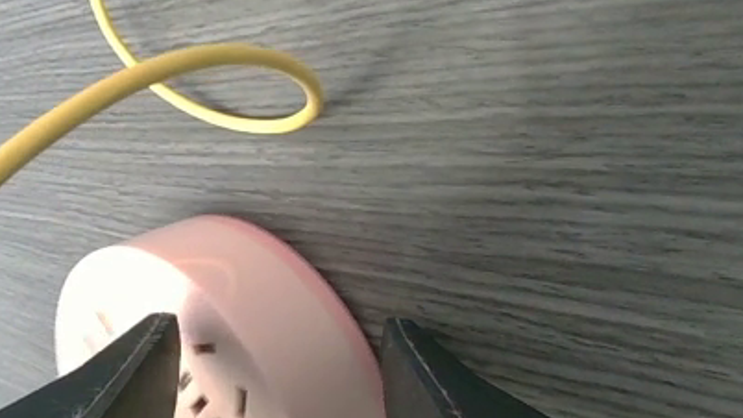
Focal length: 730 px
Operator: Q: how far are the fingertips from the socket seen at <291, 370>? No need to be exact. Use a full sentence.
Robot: From the end effector fingertips to the socket seen at <291, 370> it is 1 centimetre.
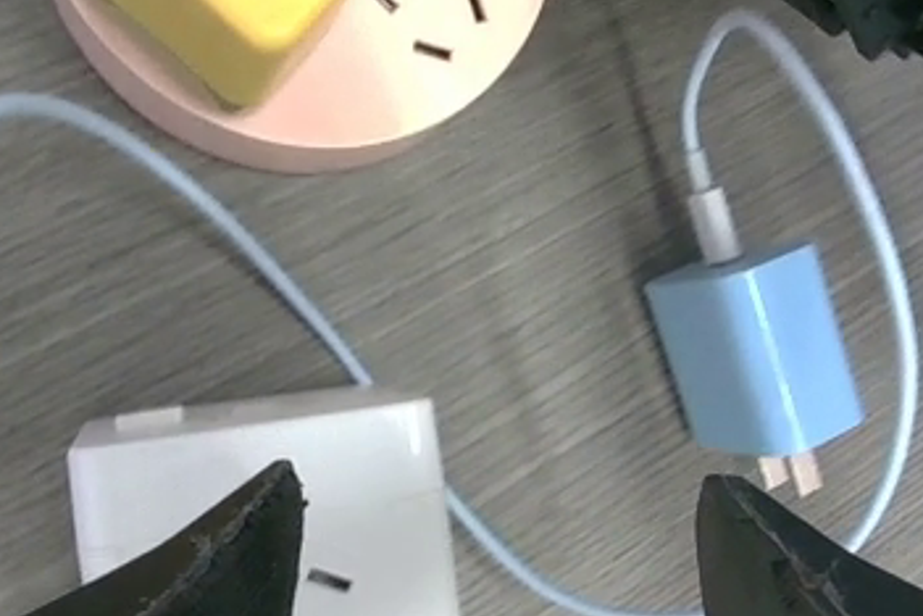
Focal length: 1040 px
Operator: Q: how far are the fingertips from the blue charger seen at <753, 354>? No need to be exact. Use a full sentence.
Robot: From the end effector fingertips to the blue charger seen at <753, 354> it is 9 centimetres.
